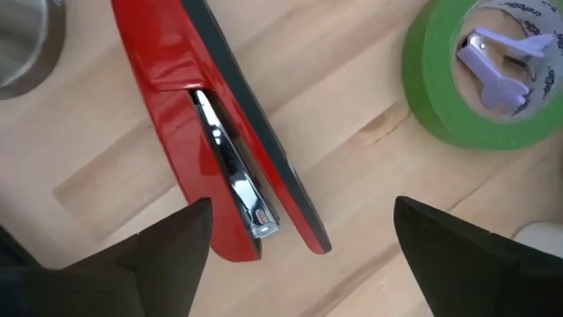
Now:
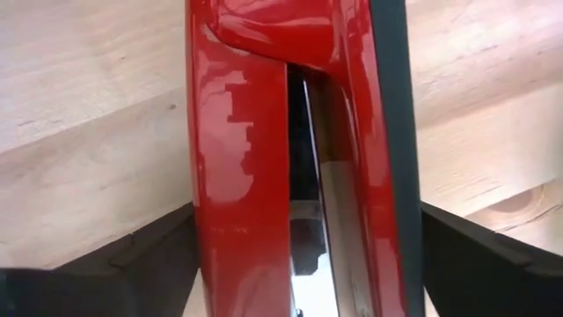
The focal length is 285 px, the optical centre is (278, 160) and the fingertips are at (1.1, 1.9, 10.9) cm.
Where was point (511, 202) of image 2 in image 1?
[374, 124]
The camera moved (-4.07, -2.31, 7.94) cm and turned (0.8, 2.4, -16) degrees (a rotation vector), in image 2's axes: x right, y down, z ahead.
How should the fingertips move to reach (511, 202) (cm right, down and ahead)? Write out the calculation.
Same point in image 1: (374, 124)
Lens distortion: small
Without the rotation = (374, 124) rotated by (-0.8, -2.4, 16) degrees = (366, 154)
Parallax in x = 366 - 511 = -145 px
Pixels from centre = 366 - 278 = 88 px
Depth = (focal length × move right - pixels from centre × move ahead) / parallax = (285 × (-4.07) - 88 × 7.94) / (-145) = (-1159.95 - 698.72) / (-145) = -1858.67 / (-145) = 12.8 cm
Right of the camera = (x - centre x) × depth / focal length = (511 - 278) × 12.8 / 285 = 10.5 cm
Down from the camera = (y - centre y) × depth / focal length = (202 - 160) × 12.8 / 285 = 1.9 cm
From the fingertips = (right, down, depth) - fingertips = (10.5, 1.9, 12.8) - (1.1, 1.9, 10.9) = (9.4, 0.0, 1.9) cm
Is that point where the fingertips would close? no
